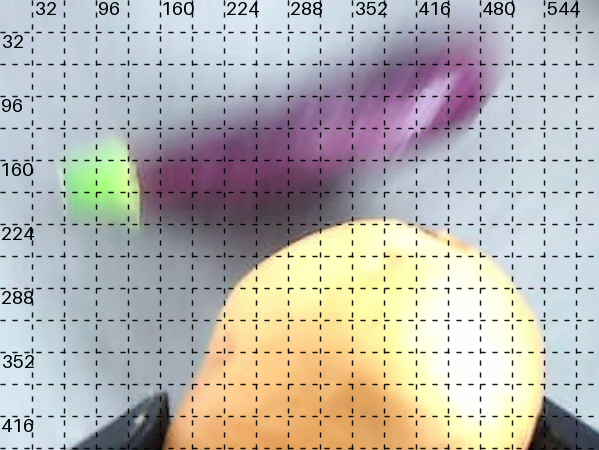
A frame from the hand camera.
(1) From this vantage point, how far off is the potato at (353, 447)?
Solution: ~0.092 meters
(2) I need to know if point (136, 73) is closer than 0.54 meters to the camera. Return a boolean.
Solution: true
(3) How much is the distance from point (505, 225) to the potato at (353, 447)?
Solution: ~0.241 meters
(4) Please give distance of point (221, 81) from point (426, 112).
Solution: ~0.108 meters
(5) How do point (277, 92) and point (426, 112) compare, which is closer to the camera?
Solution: point (426, 112)
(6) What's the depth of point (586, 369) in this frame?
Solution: ~0.292 meters
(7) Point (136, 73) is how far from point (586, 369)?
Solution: ~0.241 meters
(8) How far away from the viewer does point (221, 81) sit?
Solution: ~0.368 meters
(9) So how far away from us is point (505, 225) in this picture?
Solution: ~0.318 meters
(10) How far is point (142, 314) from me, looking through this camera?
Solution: ~0.334 meters
